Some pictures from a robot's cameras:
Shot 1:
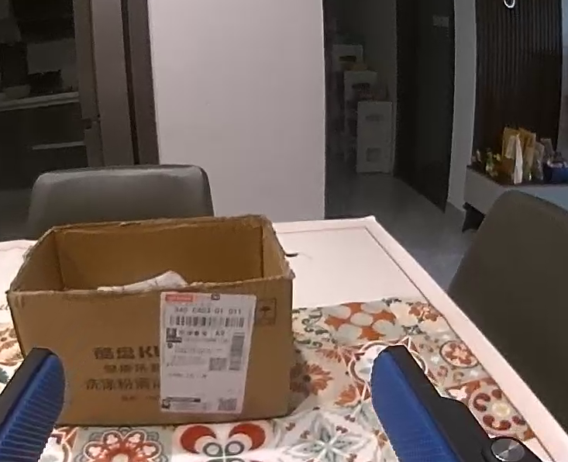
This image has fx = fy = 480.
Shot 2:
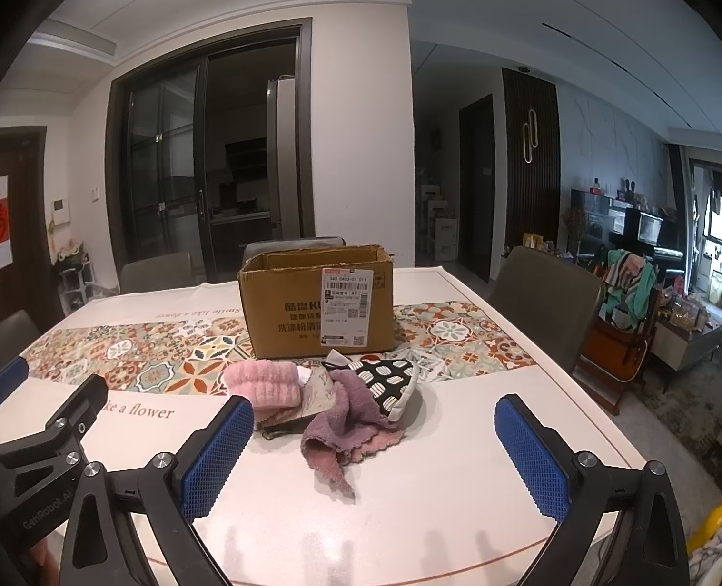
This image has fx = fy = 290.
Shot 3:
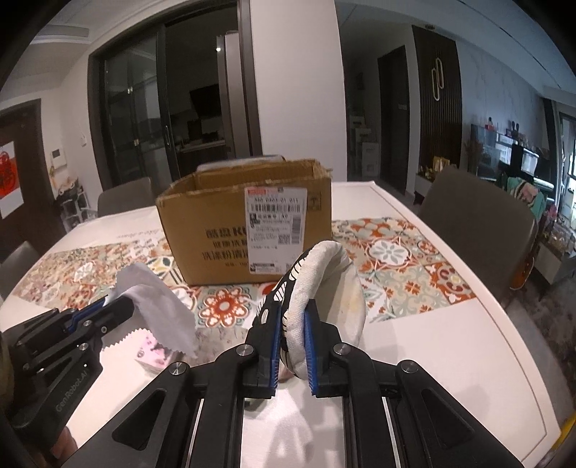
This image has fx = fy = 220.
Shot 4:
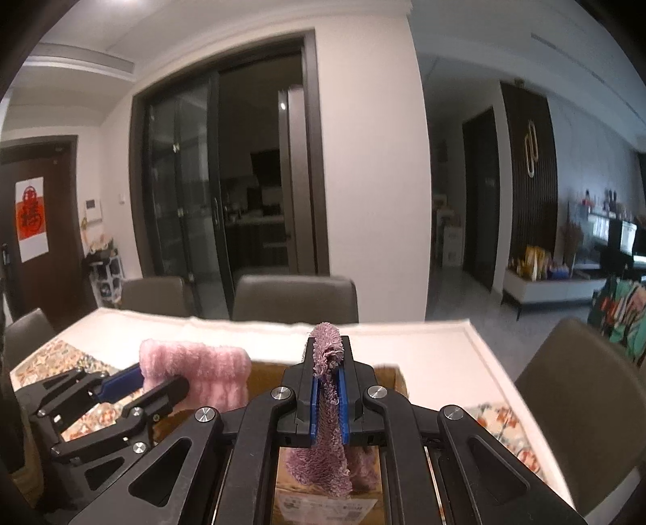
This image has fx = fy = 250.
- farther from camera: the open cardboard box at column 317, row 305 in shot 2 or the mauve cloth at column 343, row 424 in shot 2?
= open cardboard box
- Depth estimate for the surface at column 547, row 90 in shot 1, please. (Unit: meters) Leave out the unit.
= 2.53
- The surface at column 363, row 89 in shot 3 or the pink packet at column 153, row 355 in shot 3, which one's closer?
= pink packet at column 153, row 355 in shot 3
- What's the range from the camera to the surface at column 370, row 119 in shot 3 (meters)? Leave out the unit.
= 3.14
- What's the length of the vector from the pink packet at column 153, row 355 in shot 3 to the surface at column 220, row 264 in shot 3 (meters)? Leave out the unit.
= 0.16
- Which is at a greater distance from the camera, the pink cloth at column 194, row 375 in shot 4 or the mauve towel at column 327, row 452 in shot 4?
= pink cloth
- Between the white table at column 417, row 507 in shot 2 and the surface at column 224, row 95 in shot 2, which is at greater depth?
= surface at column 224, row 95 in shot 2
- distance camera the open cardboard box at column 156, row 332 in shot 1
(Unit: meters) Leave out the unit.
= 0.37
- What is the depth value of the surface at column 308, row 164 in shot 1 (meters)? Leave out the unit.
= 1.71
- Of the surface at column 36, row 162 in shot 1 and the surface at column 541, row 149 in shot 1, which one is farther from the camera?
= surface at column 36, row 162 in shot 1
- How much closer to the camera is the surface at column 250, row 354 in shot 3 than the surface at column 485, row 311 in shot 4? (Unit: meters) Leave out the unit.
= 1.96
